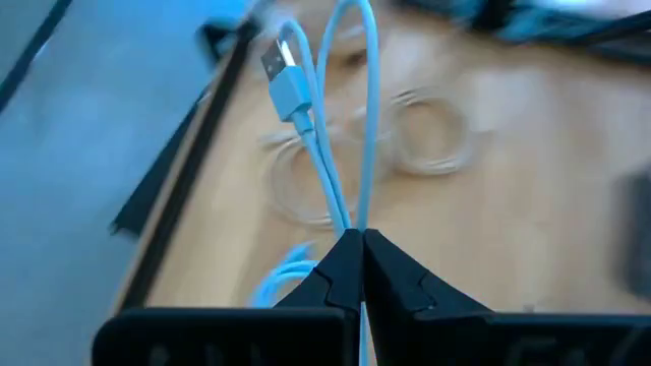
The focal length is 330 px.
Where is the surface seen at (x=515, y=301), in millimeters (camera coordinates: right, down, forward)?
(235, 145, 412)

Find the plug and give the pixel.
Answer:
[285,62]

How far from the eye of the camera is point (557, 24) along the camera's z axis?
20.72 inches

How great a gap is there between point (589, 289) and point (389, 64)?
416mm

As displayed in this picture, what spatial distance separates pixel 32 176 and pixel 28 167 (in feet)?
0.144

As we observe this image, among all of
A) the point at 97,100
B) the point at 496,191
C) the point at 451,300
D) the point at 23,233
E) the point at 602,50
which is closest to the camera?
the point at 451,300

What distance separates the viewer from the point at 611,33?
51.2cm

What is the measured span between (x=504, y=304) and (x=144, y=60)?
165.0cm

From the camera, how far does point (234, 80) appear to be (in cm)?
48.7

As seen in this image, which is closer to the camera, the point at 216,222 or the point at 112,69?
the point at 216,222

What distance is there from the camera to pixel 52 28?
58.97 inches

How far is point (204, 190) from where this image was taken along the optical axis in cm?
43.5

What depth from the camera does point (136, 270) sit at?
38.6 cm

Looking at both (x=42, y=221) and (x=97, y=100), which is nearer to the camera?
(x=42, y=221)

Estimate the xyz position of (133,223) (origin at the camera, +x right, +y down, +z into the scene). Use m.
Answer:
(-0.416, 0.078, 0.697)

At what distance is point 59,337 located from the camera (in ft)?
3.625

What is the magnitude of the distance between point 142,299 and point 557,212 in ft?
1.808

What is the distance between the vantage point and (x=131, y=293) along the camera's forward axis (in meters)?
0.379
